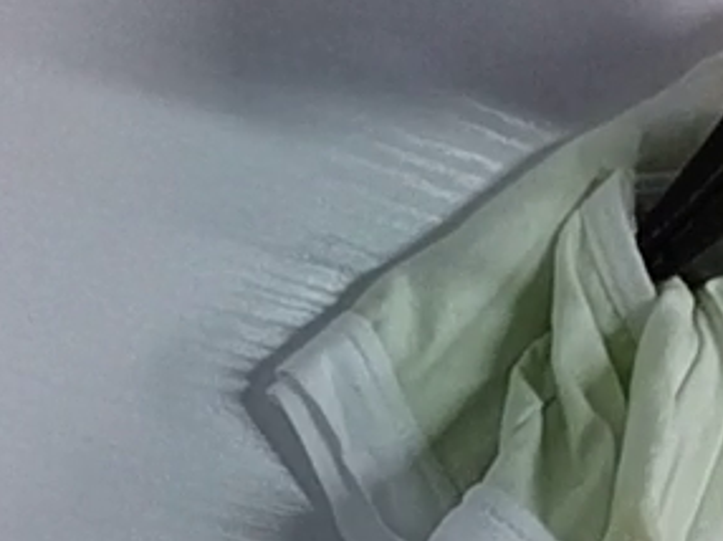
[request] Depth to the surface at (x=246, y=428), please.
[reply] 15.0 centimeters
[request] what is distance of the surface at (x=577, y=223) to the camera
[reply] 15.7 centimeters
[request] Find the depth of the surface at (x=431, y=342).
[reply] 14.9 centimeters
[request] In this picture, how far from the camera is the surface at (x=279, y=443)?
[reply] 15.1 centimeters
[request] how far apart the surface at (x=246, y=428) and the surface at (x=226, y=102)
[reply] 5.9 centimeters
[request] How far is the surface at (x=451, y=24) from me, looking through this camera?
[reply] 17.2 centimeters
